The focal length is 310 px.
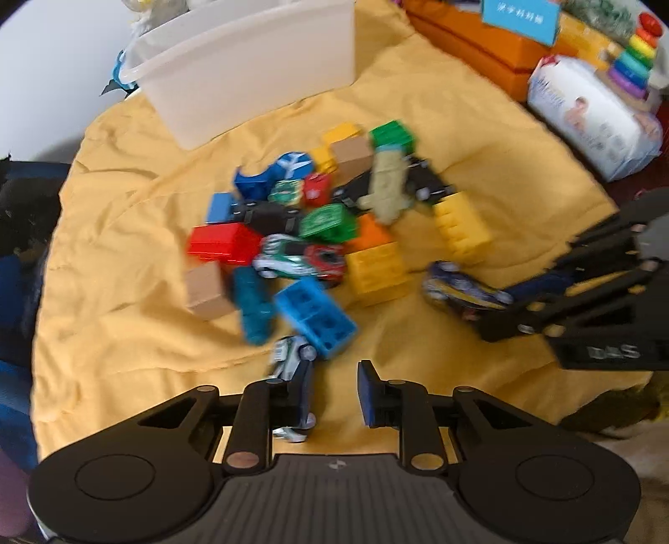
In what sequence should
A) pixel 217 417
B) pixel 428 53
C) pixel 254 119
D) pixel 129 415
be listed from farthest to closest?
pixel 428 53, pixel 254 119, pixel 129 415, pixel 217 417

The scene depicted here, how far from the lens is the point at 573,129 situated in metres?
0.24

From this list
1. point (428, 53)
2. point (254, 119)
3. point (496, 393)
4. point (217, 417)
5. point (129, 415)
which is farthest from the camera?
point (428, 53)

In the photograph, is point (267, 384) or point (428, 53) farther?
point (428, 53)

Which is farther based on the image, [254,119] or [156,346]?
[254,119]

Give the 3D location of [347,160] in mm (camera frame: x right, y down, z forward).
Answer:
(10, -109, 232)

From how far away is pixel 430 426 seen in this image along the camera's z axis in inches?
2.90

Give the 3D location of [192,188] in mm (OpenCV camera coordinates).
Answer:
(-142, -109, 274)

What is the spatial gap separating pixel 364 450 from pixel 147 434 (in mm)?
124

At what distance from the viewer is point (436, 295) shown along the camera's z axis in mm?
185

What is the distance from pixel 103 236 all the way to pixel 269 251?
0.22 meters

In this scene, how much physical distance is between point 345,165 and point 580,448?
239 millimetres

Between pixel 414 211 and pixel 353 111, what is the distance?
15.0 centimetres

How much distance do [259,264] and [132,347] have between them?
0.415ft

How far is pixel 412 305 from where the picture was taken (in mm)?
198

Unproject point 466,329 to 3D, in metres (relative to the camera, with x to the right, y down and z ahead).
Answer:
(0.083, 0.020, 0.185)

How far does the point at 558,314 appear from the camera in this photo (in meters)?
0.11

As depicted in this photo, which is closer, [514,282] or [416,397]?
[416,397]

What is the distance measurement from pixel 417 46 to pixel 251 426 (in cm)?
51.5

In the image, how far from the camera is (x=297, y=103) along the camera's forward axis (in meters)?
0.30

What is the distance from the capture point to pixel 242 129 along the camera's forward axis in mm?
287

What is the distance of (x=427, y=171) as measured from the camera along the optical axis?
9.14 inches

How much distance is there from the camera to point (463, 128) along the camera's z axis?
10.38 inches
